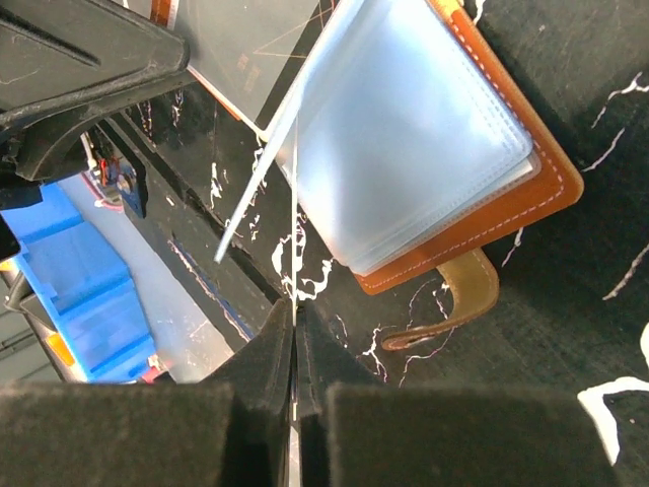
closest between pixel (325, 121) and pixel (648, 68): Pixel (648, 68).
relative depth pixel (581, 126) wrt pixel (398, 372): -108mm.
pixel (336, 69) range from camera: 144mm.
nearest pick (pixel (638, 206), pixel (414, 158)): Pixel (638, 206).
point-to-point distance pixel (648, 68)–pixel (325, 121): 92mm.
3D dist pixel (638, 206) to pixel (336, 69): 93mm.
